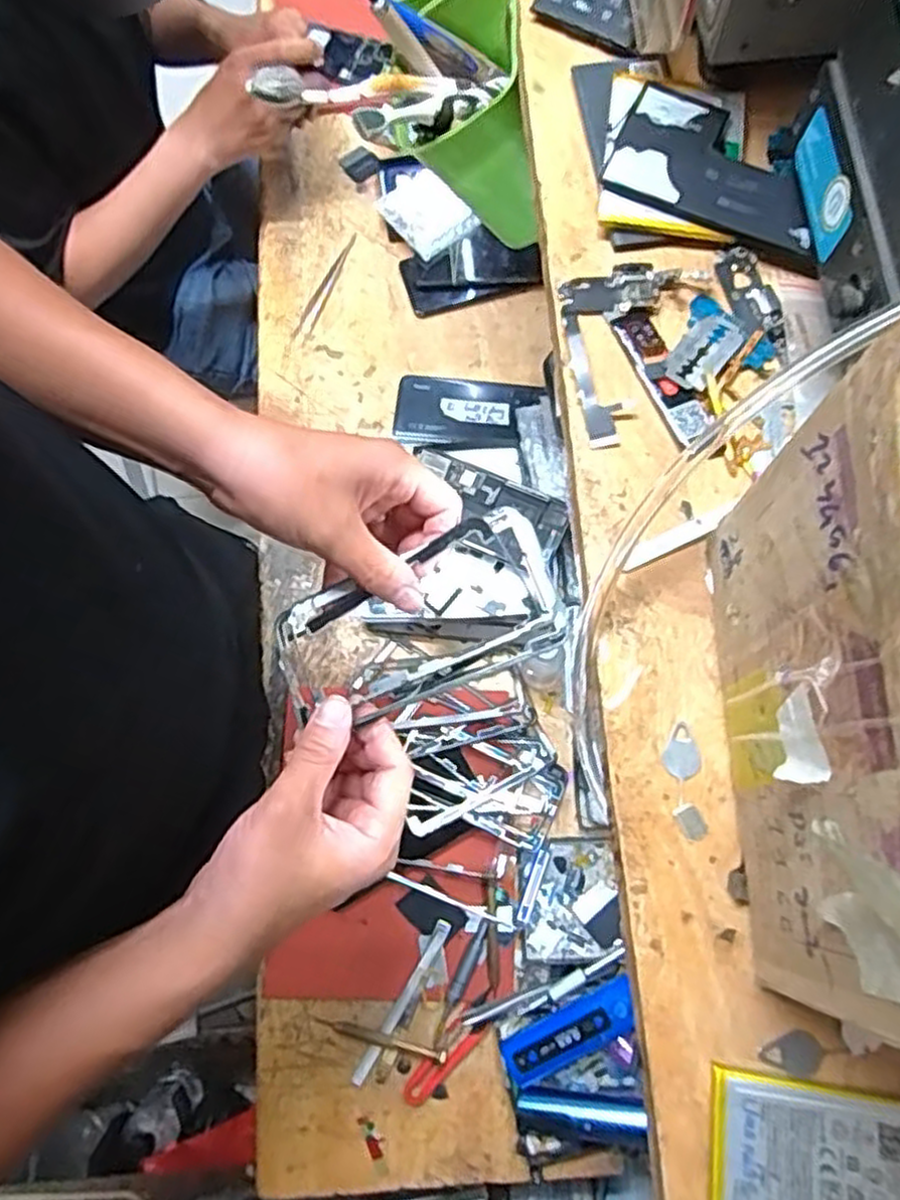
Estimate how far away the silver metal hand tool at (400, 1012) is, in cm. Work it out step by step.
Opposite edges: (449, 923), (353, 1084)
Actual size across the view ≈ 15.5 cm
Size in the image = √((449 - 353)² + (1084 - 923)²) = 187 px
Focal length ≈ 760 px
Distance from the camera = focal length × actual size / size in the image = 760 × 15.5 / 187 = 63.0 cm
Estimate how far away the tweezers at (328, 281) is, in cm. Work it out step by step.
Opposite edges: (351, 234), (299, 339)
Actual size across the view ≈ 12.9 cm
Size in the image = √((351 - 299)² + (339 - 234)²) = 117 px
Distance from the camera = focal length × actual size / size in the image = 760 × 12.9 / 117 = 83.8 cm
